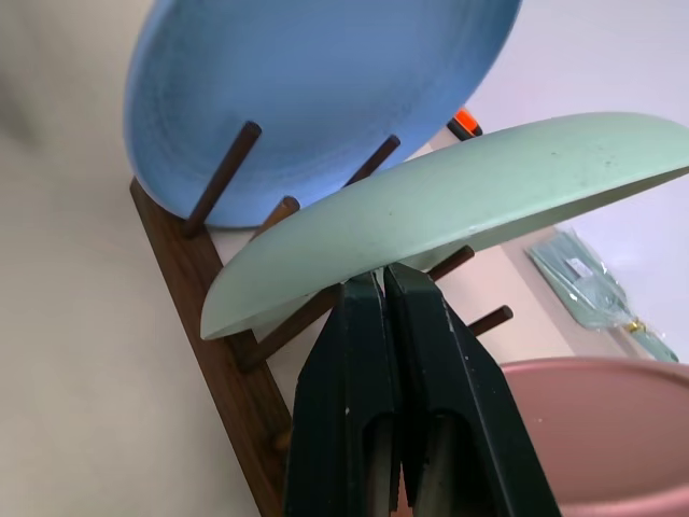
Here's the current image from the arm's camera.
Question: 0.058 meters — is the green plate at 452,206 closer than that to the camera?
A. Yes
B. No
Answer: B

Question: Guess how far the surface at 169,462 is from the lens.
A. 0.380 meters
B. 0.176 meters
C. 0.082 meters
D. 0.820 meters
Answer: B

